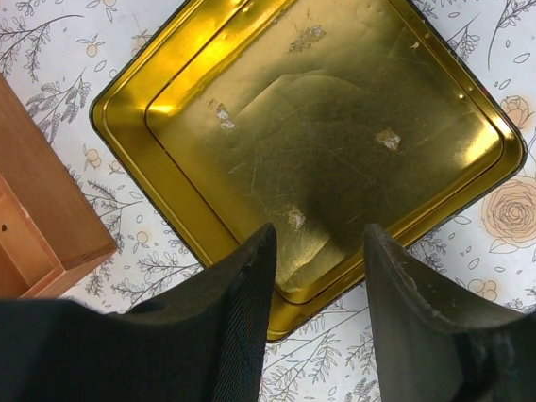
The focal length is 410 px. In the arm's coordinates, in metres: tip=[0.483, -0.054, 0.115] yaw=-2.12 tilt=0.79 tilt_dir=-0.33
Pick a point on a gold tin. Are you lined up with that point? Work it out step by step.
Gold tin: pixel (297, 114)
Spot straight below the gripper: (359, 194)
Error right in the picture ~ -0.038 m
Error up in the picture ~ 0.048 m
Picture right, in the arm's axes = (cos(yaw), sin(yaw)) = (cos(-2.12), sin(-2.12)) = (-0.522, -0.853)
Picture up, in the arm's axes = (-sin(yaw), cos(yaw)) = (0.853, -0.522)
Move = error right * picture right + error up * picture up = -0.038 * (-0.522, -0.853) + 0.048 * (0.853, -0.522) = (0.061, 0.007) m
New position = tip + move = (0.483, -0.054) + (0.061, 0.007) = (0.544, -0.047) m
Length of the move = sqrt(0.061**2 + 0.007**2) = 0.061 m
Lined up (within 0.02 m)? 0.061 >= 0.02, so no
